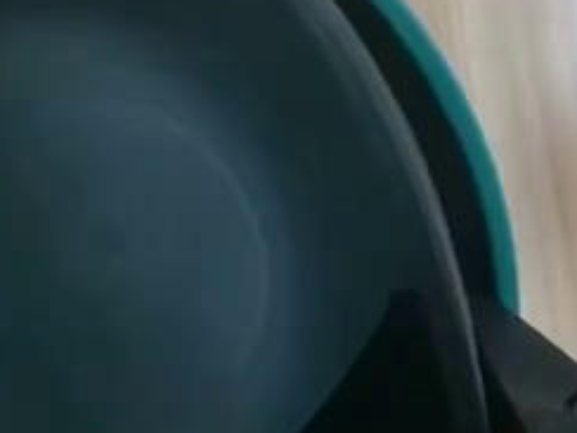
Input: depth of the spot at pixel (542, 88)
A) 0.22 meters
B) 0.15 meters
C) 0.47 meters
D) 0.32 meters
Output: B)
Input: What's the distance from my viewpoint to the spot at pixel (306, 301)?
A) 0.09 meters
B) 0.19 meters
C) 0.13 meters
Output: C)
Input: Please verify whether the lens is less than 0.2 meters from the spot at pixel (379, 351).
A) No
B) Yes
Output: B)
Input: I want the one farther from the camera, the spot at pixel (273, 225) or the spot at pixel (485, 112).
A) the spot at pixel (273, 225)
B) the spot at pixel (485, 112)
Output: B)
Input: If you stretched a string from the spot at pixel (306, 301) straight to the spot at pixel (485, 112), how long would it be?
A) 0.06 meters
B) 0.03 meters
Output: A)
Input: camera to the spot at pixel (65, 275) distance pls
A) 0.08 meters
B) 0.25 meters
C) 0.14 meters
D) 0.04 meters
Output: C)
